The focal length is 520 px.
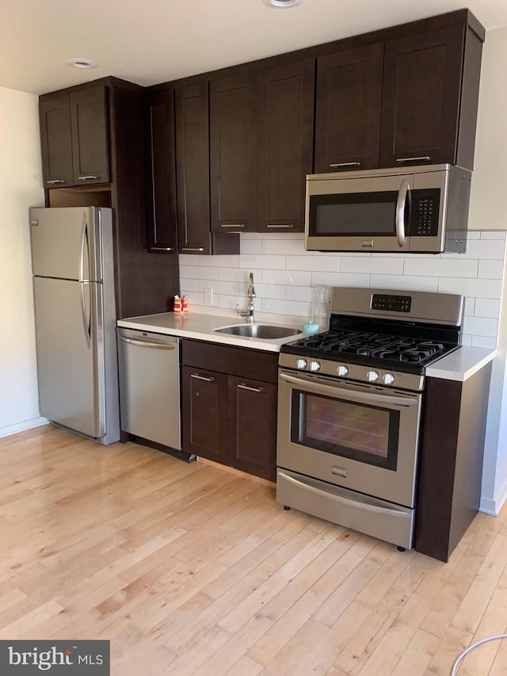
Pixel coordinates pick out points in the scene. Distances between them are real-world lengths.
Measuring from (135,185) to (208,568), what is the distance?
256 centimetres

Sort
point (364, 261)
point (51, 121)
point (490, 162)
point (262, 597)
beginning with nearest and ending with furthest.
point (262, 597)
point (490, 162)
point (364, 261)
point (51, 121)

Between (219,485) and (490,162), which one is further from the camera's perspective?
(219,485)

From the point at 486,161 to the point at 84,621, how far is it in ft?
9.19

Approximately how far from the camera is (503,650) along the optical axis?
76.4 inches

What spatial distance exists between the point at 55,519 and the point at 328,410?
157cm

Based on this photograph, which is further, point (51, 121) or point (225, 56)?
point (51, 121)

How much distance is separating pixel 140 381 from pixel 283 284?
1.19m

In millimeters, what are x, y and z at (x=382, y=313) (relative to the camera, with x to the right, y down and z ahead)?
(746, -142, 3020)

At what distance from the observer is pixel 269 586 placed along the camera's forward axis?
228 cm

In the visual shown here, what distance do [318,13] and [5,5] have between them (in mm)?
1438

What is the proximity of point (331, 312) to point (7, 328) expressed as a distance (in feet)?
7.96

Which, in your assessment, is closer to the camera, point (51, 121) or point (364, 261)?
point (364, 261)

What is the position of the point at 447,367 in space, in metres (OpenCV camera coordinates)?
(0.87, 0.13, 2.34)

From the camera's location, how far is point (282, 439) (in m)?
2.84

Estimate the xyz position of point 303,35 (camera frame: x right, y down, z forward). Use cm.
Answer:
(26, -157, 270)

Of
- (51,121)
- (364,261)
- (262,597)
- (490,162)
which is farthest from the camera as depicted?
(51,121)

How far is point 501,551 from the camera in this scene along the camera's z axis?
255cm

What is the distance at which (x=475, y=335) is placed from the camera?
2791 millimetres

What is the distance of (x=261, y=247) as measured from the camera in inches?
142

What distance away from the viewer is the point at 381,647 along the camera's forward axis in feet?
6.37

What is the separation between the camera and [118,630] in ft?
6.60

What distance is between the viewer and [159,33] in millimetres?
2701
